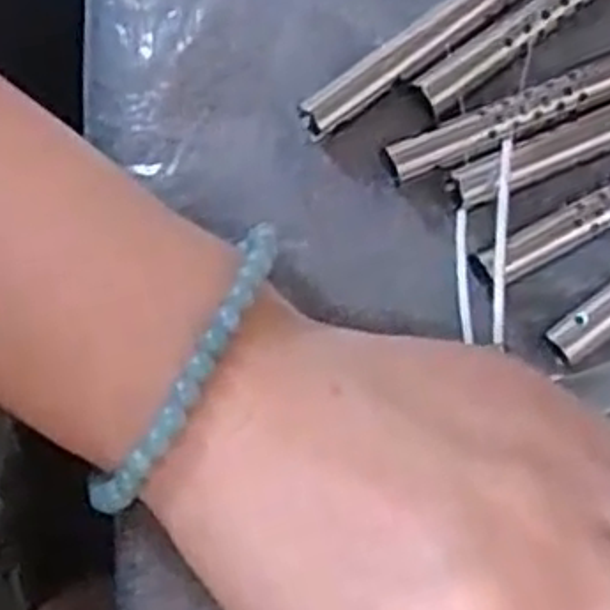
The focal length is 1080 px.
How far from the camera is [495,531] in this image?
0.19 meters

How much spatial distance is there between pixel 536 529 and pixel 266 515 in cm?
4.9

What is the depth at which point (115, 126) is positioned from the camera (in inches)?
10.26

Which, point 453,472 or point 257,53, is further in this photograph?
point 257,53

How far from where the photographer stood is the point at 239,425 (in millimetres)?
208

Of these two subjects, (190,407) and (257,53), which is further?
(257,53)

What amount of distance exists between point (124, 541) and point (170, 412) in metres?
0.05

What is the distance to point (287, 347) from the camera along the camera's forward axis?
8.63 inches

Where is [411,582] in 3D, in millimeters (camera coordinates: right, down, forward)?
(18, 48, 192)

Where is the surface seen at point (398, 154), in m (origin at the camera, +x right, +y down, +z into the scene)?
(0.022, -0.036, 0.256)

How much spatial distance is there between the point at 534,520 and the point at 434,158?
0.10m

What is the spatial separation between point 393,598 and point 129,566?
76 mm

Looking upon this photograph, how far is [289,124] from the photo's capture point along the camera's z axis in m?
0.26

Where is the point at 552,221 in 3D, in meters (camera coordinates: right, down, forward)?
(0.059, -0.020, 0.255)

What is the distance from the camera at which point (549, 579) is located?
0.19 m

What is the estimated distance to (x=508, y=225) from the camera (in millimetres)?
256

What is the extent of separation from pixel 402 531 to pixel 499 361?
51mm

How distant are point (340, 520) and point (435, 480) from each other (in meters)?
0.02

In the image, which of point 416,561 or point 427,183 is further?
point 427,183

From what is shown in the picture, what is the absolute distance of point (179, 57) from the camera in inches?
10.33

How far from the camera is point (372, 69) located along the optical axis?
10.17 inches
